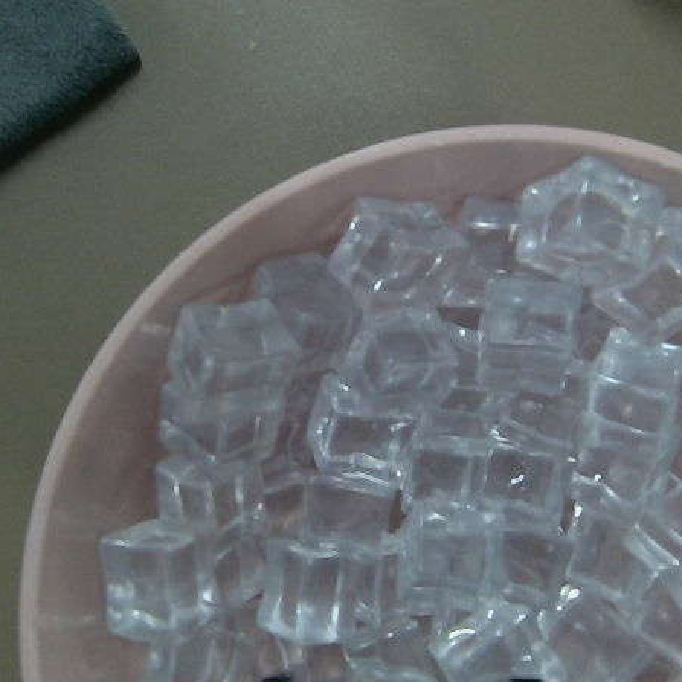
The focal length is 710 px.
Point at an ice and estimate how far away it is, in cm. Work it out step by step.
Location: (588, 218)
Endpoints: (522, 204), (653, 236)
Size in the image = √((653 - 522)² + (236 - 204)²) = 135 px
True size ≈ 2.9 cm
Distance from the camera = focal length · true size / size in the image = 710 · 2.9 / 135 = 15.3 cm
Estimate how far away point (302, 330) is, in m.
0.166
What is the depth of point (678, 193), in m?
0.152
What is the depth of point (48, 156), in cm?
25.3
